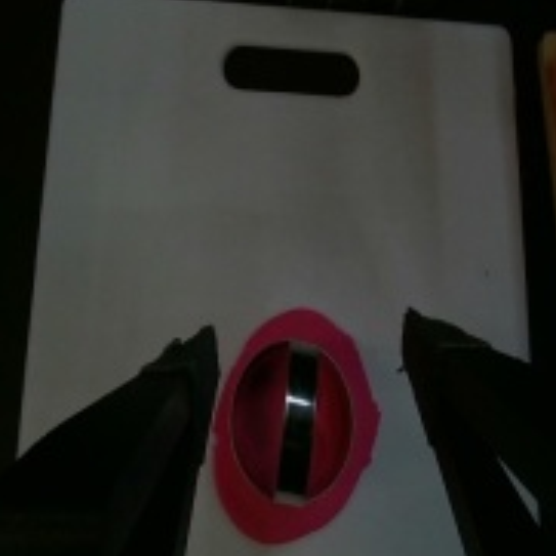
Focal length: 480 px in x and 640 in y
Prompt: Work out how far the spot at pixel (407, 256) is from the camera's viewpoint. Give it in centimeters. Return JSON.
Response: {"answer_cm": 27.3}

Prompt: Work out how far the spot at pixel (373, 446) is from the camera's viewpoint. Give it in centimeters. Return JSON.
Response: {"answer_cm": 25.3}

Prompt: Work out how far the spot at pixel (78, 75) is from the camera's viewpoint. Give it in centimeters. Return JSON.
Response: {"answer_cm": 27.9}

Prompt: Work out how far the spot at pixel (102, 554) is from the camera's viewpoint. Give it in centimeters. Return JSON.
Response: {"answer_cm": 7.0}

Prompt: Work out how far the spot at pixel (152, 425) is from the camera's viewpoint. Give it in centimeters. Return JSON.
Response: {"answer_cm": 9.0}

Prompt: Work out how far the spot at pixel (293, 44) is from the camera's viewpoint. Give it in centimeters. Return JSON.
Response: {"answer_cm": 28.8}

